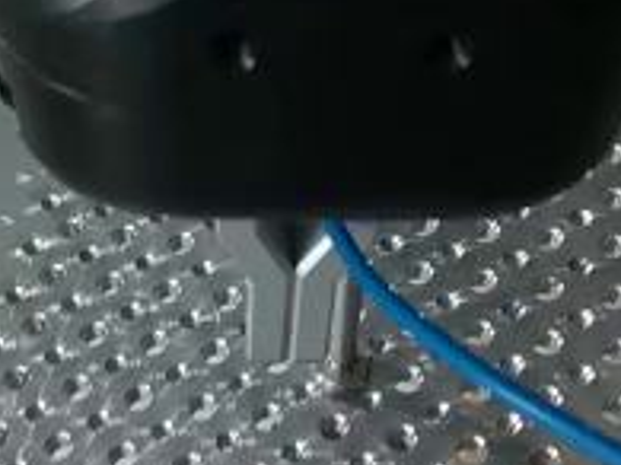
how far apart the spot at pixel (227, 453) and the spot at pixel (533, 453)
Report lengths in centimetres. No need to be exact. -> 9 centimetres
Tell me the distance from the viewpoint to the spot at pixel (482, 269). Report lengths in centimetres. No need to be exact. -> 32 centimetres
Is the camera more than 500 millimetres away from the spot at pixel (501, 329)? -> No
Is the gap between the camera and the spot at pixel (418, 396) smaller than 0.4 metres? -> Yes
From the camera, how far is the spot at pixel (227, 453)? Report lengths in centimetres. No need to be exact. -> 28 centimetres
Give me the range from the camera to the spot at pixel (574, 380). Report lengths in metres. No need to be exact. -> 0.30 metres
